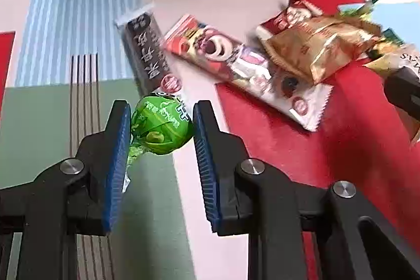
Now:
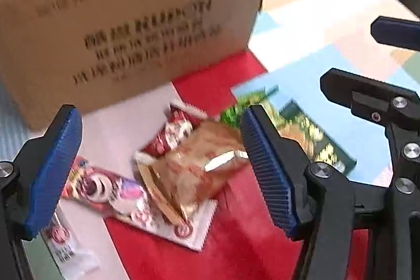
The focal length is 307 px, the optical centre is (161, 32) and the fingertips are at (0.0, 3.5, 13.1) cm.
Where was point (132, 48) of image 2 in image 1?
out of view
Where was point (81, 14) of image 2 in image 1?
out of view
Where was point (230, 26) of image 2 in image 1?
out of view
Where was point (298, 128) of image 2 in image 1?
[397, 48]
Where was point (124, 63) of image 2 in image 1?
out of view
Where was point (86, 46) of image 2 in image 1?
out of view
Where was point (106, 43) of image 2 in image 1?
out of view
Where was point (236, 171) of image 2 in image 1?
[357, 51]
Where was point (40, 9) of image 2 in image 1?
out of view
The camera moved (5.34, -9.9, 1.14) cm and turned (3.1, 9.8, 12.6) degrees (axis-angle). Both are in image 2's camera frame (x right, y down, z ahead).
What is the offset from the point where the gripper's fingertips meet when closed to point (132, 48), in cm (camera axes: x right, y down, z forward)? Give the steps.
Same point in image 1: out of view, so can't triangulate
Estimated depth ≈ 23.2 cm
Right of the camera = (x − centre x) × depth / focal length = (132 − 161) × 23.2 / 307 = -2.2 cm
Down from the camera = (y − centre y) × depth / focal length = (48 − 32) × 23.2 / 307 = 1.2 cm
From the fingertips = (right, down, depth) − fingertips = (-2.2, 1.2, 23.2) − (0.0, 3.5, 13.1) = (-2.2, -2.3, 10.1) cm
Between the fingers? no
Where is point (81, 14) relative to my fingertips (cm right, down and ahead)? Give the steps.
Same point in image 1: out of view, so can't triangulate
Estimated depth ≈ 19.0 cm
Right of the camera = (x − centre x) × depth / focal length = (81 − 161) × 19.0 / 307 = -5.0 cm
Down from the camera = (y − centre y) × depth / focal length = (14 − 32) × 19.0 / 307 = -1.1 cm
From the fingertips = (right, down, depth) − fingertips = (-5.0, -1.1, 19.0) − (0.0, 3.5, 13.1) = (-5.0, -4.6, 5.9) cm
Between the fingers? no
